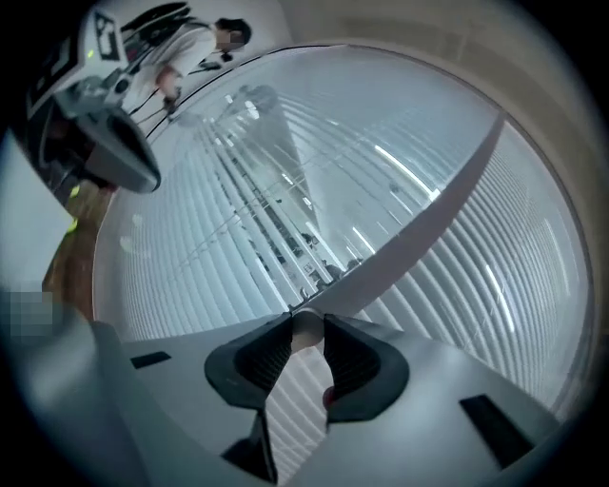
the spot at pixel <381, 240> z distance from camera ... 14.4 centimetres
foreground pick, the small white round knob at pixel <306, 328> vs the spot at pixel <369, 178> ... the small white round knob at pixel <306, 328>
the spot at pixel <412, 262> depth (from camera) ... 11.8 centimetres
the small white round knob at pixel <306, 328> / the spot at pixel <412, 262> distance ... 11.5 centimetres
